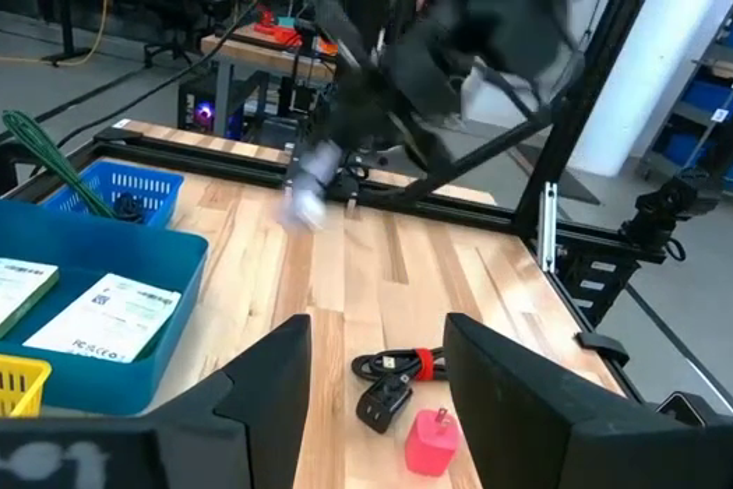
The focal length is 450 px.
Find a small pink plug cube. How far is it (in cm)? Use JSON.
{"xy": [432, 440], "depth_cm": 35.3}
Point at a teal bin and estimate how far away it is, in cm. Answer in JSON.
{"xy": [91, 245], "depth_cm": 46.9}
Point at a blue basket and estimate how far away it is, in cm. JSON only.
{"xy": [112, 179], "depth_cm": 60.2}
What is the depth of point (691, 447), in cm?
4.1
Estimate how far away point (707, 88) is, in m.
4.553
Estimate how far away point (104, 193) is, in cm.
59.5
